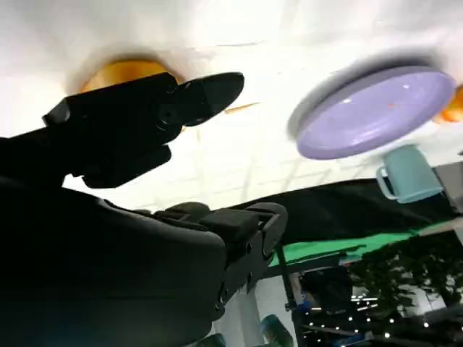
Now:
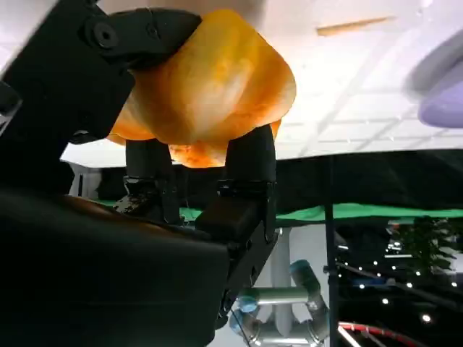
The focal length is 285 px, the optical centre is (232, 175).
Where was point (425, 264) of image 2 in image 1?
[390, 305]
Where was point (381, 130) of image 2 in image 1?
[293, 170]
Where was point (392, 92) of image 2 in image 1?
[283, 142]
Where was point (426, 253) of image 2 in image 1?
[388, 294]
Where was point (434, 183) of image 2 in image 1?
[358, 215]
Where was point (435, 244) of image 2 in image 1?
[393, 283]
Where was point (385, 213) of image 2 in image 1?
[330, 248]
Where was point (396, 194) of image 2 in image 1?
[332, 228]
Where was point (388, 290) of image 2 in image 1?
[368, 344]
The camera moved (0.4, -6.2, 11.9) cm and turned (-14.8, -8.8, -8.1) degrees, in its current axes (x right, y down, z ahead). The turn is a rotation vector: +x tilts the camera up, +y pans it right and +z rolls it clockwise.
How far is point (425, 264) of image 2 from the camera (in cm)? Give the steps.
In image 1: (390, 305)
Lens distortion: small
Without the rotation = (390, 305) rotated by (14.8, 8.8, 8.1) degrees = (419, 255)
Disparity in y = 255 - 264 = -9 px, too small to triangulate
Estimated depth ≈ 384.2 cm
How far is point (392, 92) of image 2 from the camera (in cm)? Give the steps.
In image 1: (283, 142)
Lens distortion: small
Without the rotation = (283, 142) rotated by (14.8, 8.8, 8.1) degrees = (345, 72)
Disparity in x = 345 - 392 = -47 px
Pixels from centre = 345 - 232 = 113 px
Depth = (focal length · move right - pixels from centre · move ahead) / disparity = (285 · 0.4 - 113 · 11.9) / (-47) = (114 - 1344.7) / (-47) = -1230.7 / (-47) = 26.2 cm
